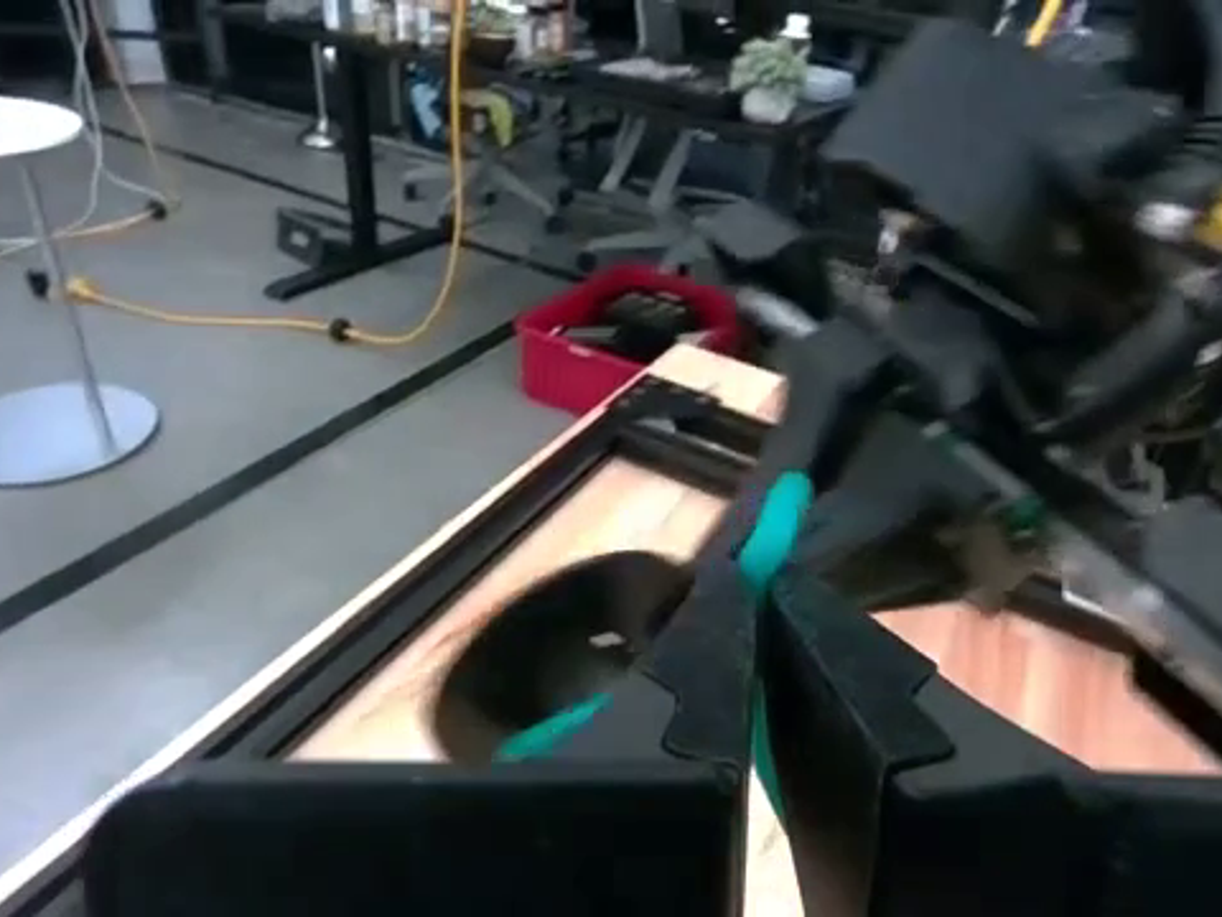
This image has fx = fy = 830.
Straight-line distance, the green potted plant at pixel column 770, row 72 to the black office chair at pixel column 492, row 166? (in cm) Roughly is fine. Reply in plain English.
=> It's about 193cm.
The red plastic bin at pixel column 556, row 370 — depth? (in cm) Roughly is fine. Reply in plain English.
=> 212cm or so.
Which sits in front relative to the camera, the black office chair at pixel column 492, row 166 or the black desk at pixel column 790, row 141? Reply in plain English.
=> The black desk is closer to the camera.
